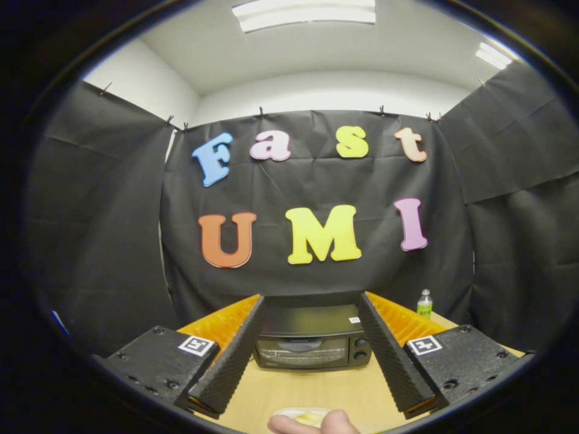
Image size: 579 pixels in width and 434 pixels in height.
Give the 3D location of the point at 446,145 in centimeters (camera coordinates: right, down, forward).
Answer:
(109.8, -61.9, 99.1)

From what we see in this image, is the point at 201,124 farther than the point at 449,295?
Yes

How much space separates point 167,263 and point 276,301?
664 millimetres

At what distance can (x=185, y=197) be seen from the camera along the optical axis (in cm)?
104.8

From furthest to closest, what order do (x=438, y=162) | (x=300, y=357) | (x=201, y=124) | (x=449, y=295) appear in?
(x=201, y=124) > (x=438, y=162) > (x=449, y=295) > (x=300, y=357)

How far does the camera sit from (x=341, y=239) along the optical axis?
0.92 meters

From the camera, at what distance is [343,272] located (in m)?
0.86

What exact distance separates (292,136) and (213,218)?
727 mm

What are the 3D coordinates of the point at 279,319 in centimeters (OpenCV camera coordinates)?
(-4.1, 36.4, 54.0)

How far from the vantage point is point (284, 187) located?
1034 mm

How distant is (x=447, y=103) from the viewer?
4.443 ft

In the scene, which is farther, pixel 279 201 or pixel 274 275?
pixel 279 201

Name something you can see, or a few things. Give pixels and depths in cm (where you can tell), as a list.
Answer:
- small green bottle [424,302]: 52.4 cm
- white plate [298,411]
- black toaster oven [312,337]: 40.5 cm
- orange ribbed mat [405,323]
- wooden table [315,391]

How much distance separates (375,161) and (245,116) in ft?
3.29

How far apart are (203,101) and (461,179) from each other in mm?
2986

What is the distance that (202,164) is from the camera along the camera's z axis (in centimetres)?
112.5

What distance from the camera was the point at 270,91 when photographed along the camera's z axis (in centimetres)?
180.4

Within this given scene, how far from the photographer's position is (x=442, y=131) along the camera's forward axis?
1.02 meters
